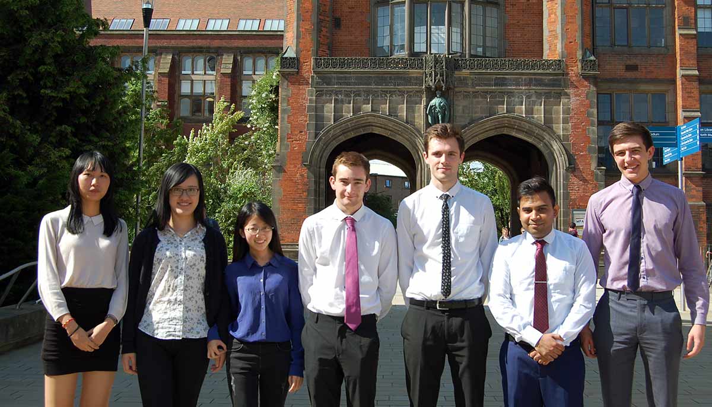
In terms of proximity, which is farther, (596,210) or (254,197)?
(254,197)

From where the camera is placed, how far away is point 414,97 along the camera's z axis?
62.6 feet

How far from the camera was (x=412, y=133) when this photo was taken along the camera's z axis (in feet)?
62.2

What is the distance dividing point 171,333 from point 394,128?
15.7 m

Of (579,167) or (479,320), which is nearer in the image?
(479,320)

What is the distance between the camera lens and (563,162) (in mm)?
18984

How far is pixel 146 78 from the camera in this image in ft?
57.2

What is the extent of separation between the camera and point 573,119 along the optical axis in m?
19.0

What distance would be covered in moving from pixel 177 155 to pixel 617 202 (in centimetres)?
2945

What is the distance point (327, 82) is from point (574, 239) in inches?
628

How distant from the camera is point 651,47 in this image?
2086cm

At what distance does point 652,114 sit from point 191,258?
2050 cm

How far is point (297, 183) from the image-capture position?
63.0 ft

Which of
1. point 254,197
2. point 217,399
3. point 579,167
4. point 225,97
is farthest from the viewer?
point 225,97

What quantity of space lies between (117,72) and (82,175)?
33.9 ft

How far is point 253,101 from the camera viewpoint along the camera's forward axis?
28.0m

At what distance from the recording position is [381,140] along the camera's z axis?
76.6 ft

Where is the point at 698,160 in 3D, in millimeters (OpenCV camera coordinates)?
(11349, -1425, 20594)

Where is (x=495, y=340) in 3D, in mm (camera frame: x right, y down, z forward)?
(2044, 2000, 9094)

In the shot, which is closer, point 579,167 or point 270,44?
point 579,167

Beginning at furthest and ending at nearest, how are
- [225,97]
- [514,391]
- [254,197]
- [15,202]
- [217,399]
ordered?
[225,97] > [254,197] > [15,202] > [217,399] > [514,391]

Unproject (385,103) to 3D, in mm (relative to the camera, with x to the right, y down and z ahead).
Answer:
(903, -3075, 19125)

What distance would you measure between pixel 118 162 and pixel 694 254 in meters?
12.0
